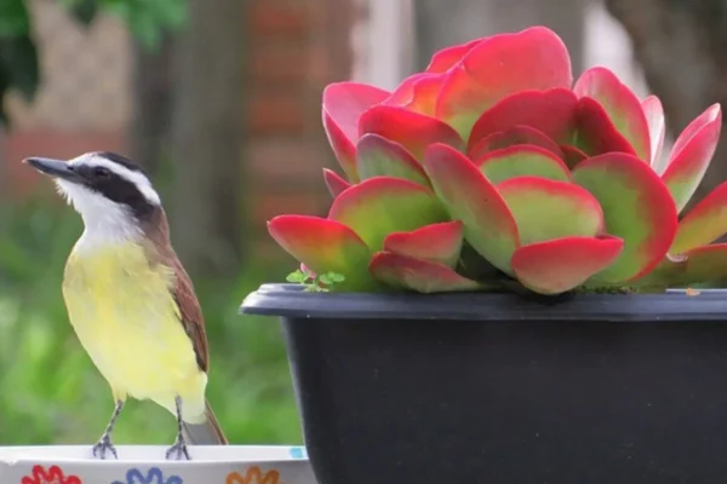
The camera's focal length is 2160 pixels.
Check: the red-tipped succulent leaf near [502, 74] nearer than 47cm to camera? no
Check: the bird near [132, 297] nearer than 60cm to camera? no
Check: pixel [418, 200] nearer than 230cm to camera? yes
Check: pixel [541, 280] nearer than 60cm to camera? no
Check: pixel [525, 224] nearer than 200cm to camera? yes
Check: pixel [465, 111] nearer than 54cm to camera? no
